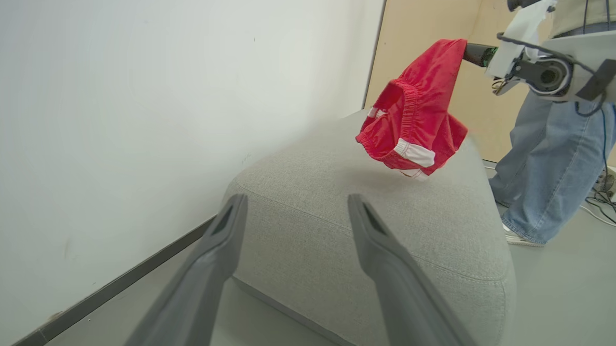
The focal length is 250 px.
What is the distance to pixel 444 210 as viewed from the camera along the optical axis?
1.503ft

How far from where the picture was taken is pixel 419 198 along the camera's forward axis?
1.575ft

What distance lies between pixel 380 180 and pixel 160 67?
55.9 centimetres

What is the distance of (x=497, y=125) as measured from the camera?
174.8 centimetres

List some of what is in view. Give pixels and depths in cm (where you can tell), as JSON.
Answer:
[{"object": "grey seat", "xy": [428, 224], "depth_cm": 42.5}, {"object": "floor", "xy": [586, 262]}]

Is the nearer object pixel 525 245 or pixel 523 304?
pixel 523 304

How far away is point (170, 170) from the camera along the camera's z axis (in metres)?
0.674

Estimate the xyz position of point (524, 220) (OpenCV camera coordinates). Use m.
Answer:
(0.812, 0.179, 0.919)

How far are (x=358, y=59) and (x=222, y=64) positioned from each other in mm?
1192

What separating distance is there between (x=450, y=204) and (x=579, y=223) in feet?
4.318

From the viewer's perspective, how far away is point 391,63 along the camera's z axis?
6.194 ft

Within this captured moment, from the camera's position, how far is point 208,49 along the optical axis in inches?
26.25

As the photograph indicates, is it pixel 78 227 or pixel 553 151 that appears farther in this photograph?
pixel 553 151

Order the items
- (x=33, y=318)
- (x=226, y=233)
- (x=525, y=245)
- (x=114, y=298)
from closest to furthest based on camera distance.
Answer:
(x=226, y=233), (x=33, y=318), (x=114, y=298), (x=525, y=245)

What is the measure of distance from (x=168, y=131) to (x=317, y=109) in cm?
86.4

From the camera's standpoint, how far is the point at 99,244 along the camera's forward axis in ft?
1.814

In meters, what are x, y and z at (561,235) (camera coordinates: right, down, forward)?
(1.132, 0.277, 1.075)

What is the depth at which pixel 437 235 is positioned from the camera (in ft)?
1.333
